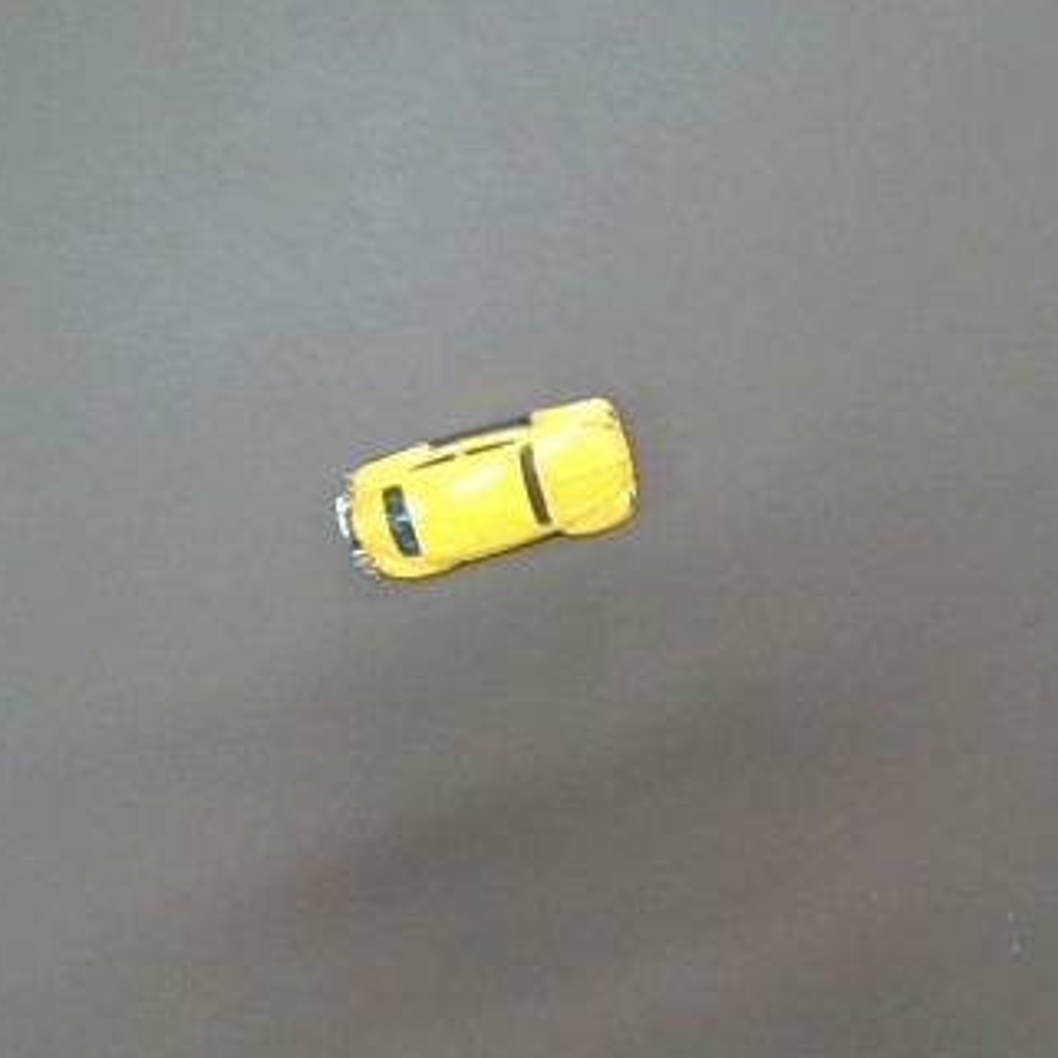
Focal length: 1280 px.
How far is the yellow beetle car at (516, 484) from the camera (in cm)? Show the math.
Actual size ≈ 11.1 cm
Endpoints: (341, 532), (630, 454)
Size in the image = √((630 - 341)² + (532 - 454)²) = 299 px
Depth = focal length × actual size / size in the image = 1280 × 11.1 / 299 = 47.5 cm
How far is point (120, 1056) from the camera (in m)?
0.540
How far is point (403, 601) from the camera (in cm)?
49.6
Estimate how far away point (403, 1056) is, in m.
0.548
